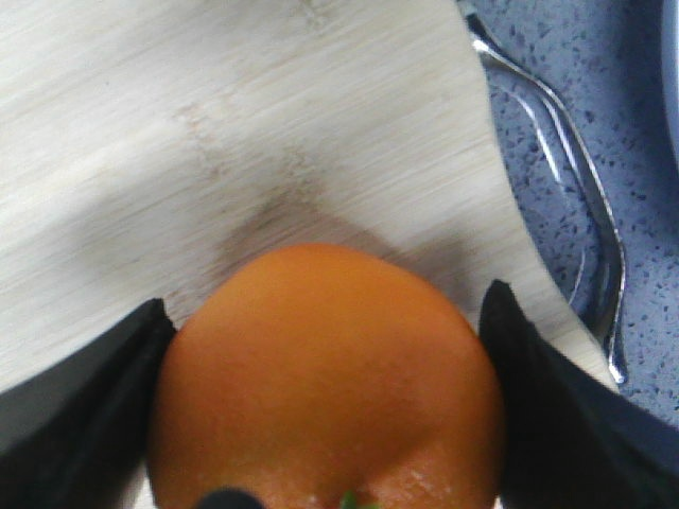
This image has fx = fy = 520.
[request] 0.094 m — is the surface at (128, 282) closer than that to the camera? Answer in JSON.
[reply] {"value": false}
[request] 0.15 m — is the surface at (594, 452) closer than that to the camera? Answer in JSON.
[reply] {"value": true}
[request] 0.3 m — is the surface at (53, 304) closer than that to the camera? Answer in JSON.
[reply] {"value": true}
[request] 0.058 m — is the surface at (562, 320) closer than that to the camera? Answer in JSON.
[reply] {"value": false}
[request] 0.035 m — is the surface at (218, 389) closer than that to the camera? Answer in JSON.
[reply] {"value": false}
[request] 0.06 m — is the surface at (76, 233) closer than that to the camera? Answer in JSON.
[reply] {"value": false}
